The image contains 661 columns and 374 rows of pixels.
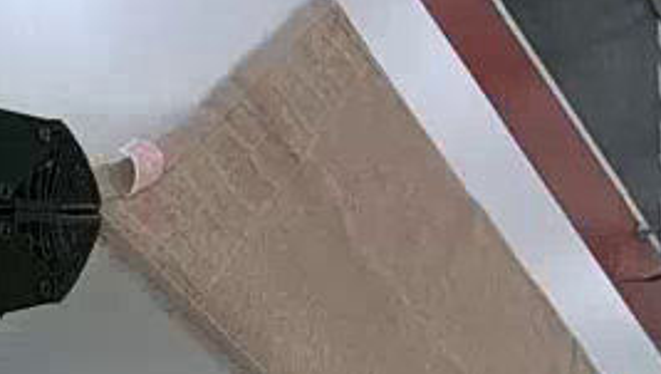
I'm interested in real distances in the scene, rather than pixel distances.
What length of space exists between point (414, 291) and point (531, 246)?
201 mm

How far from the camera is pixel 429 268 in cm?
43.9

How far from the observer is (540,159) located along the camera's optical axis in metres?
2.773

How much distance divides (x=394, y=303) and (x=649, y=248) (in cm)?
366.6

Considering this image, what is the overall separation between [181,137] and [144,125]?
0.92 inches

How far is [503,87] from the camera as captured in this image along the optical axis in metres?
2.730

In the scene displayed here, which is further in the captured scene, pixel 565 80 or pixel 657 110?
pixel 657 110

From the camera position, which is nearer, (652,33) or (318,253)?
(318,253)

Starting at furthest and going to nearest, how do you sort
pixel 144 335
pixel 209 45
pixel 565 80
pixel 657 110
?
pixel 657 110
pixel 565 80
pixel 209 45
pixel 144 335

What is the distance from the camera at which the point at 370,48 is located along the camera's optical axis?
0.479 m

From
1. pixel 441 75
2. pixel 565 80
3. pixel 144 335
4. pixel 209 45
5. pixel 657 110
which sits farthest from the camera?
pixel 657 110

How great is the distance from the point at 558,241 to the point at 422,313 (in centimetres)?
26.5

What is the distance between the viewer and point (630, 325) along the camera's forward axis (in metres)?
0.669

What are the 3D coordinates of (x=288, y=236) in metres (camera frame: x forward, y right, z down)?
(0.349, -0.028, 0.033)

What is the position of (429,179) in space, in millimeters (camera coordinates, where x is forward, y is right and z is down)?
(478, 84, -6)

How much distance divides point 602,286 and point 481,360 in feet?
0.920

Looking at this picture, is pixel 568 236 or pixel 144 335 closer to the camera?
pixel 144 335

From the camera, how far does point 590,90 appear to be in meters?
3.687

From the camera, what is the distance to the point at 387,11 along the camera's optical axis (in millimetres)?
516

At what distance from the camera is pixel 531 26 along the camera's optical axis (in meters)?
3.281

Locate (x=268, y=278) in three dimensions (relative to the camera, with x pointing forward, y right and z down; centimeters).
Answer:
(32.8, -3.9, 5.7)

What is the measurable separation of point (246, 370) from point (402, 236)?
178mm

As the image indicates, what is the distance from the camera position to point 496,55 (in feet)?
9.152
